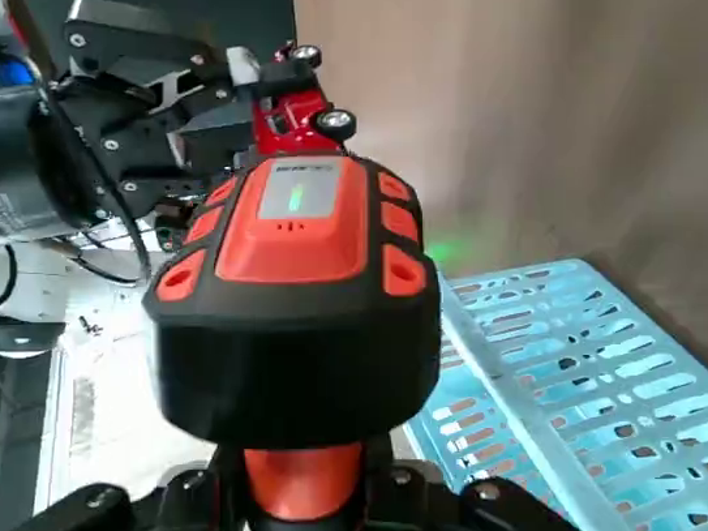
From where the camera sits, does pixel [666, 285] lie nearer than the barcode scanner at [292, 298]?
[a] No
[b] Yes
[a] No

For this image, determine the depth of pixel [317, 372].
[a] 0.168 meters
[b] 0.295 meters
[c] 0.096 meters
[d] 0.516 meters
[c] 0.096 meters

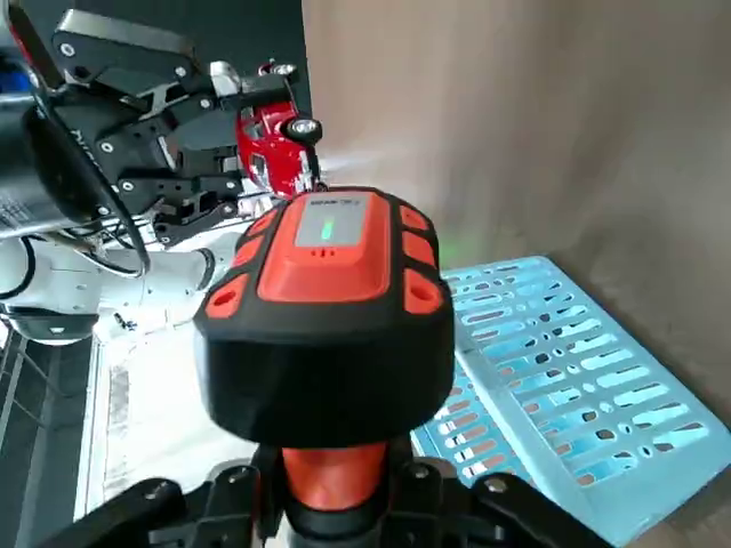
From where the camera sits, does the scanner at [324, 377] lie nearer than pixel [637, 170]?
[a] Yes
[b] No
[a] Yes

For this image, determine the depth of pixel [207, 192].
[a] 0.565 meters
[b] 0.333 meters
[b] 0.333 meters

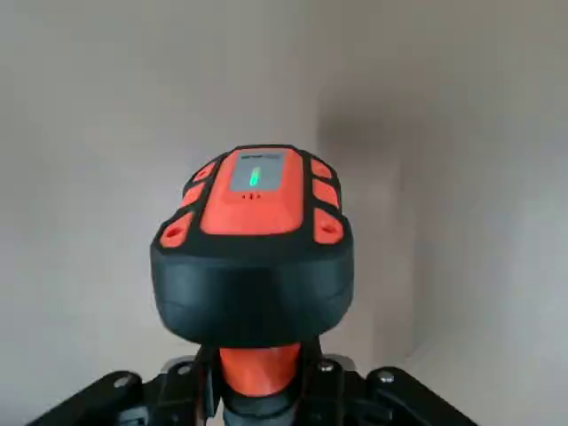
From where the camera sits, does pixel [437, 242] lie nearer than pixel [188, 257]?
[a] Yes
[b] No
[b] No

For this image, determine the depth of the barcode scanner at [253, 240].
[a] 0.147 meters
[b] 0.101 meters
[b] 0.101 meters

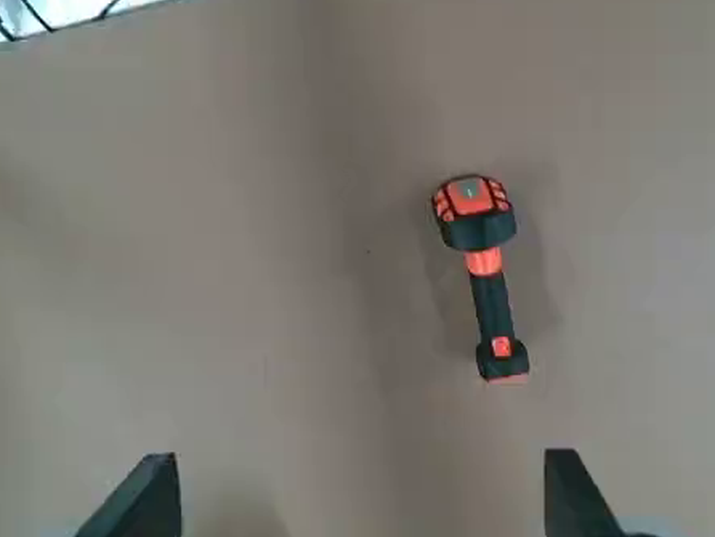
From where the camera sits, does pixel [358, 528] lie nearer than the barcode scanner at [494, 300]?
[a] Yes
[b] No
[b] No

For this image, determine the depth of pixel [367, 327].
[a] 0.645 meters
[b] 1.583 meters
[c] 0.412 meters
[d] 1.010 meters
[a] 0.645 meters

